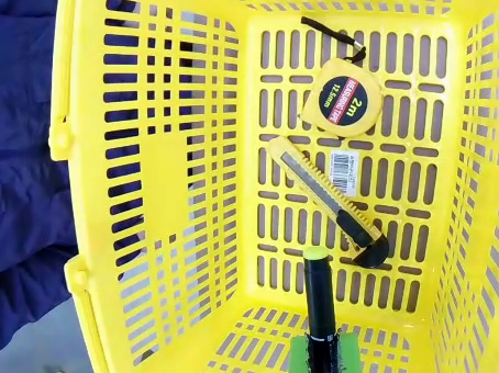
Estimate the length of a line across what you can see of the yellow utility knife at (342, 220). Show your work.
True size ≈ 14.5 cm
Edge pixels: (268, 146), (383, 262)
Size in the image = √((383 - 268)² + (262 - 146)²) = 163 px
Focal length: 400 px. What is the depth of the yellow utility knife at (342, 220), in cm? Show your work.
Depth = focal length · true size / size in the image = 400 · 14.5 / 163 = 35.6 cm
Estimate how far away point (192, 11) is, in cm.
25.2
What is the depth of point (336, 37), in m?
0.30
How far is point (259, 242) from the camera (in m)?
0.39
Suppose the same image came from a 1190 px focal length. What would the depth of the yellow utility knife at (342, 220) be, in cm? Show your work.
Depth = focal length · true size / size in the image = 1190 · 14.5 / 163 = 105.9 cm
